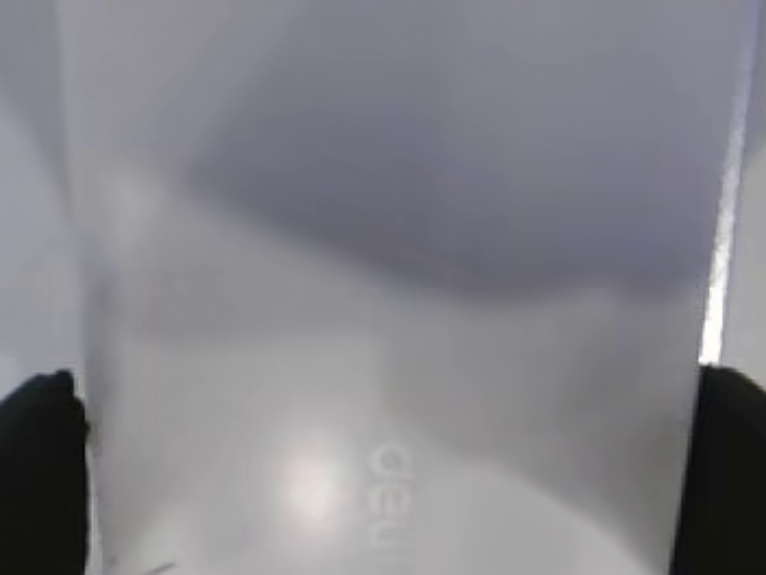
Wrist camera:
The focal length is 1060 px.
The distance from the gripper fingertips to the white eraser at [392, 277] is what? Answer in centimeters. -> 2.8 centimeters
